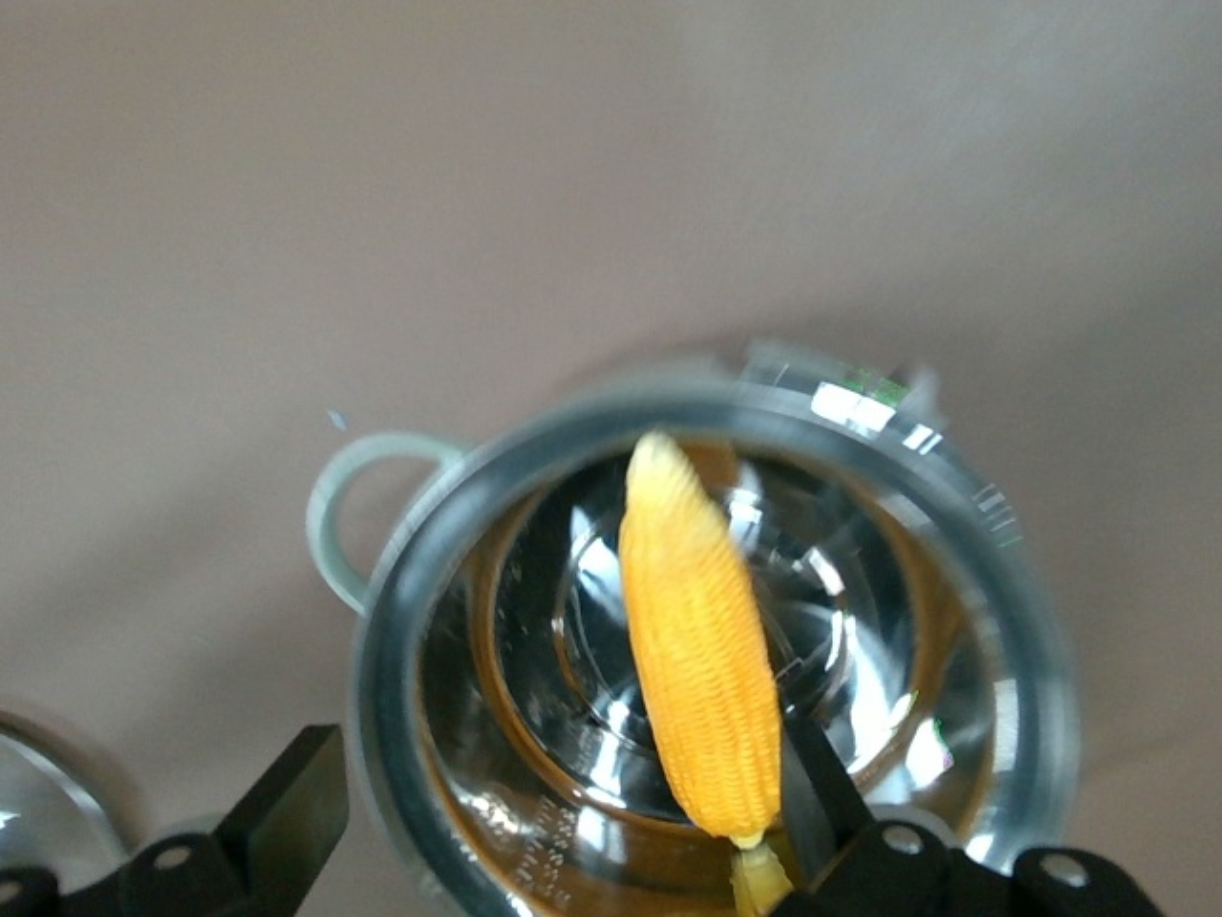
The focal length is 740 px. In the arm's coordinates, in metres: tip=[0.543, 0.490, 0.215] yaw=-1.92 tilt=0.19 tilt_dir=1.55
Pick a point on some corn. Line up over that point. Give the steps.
Corn: pixel (699, 650)
Going straight down, the gripper lands at: (626, 594)
Error right in the image ~ 0.025 m
Error up in the image ~ -0.019 m
Image right, in the arm's axes = (cos(yaw), sin(yaw)) = (cos(-1.92), sin(-1.92)) = (-0.342, -0.940)
Image up, in the arm's axes = (-sin(yaw), cos(yaw)) = (0.940, -0.342)
Move = error right * image right + error up * image up = 0.025 * (-0.342, -0.940) + (-0.019) * (0.940, -0.342) = (-0.026, -0.017) m
Goal = tip + move = (0.543, 0.490) + (-0.026, -0.017) = (0.517, 0.473) m
Length of the move = sqrt((-0.026)**2 + (-0.017)**2) = 0.031 m
Already lined up (within 0.02 m)? 0.031 >= 0.02, so no
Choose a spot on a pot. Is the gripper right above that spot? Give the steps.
Pot: pixel (995, 553)
Going straight down, the gripper lands at: (626, 594)
Error right in the image ~ 0.115 m
Error up in the image ~ 0.018 m
Image right, in the arm's axes = (cos(yaw), sin(yaw)) = (cos(-1.92), sin(-1.92)) = (-0.342, -0.940)
Image up, in the arm's axes = (-sin(yaw), cos(yaw)) = (0.940, -0.342)
Move = error right * image right + error up * image up = 0.115 * (-0.342, -0.940) + 0.018 * (0.940, -0.342) = (-0.022, -0.114) m
Goal = tip + move = (0.543, 0.490) + (-0.022, -0.114) = (0.521, 0.376) m
Length of the move = sqrt((-0.022)**2 + (-0.114)**2) = 0.116 m
Lined up (within 0.02 m)? 0.116 >= 0.02, so no
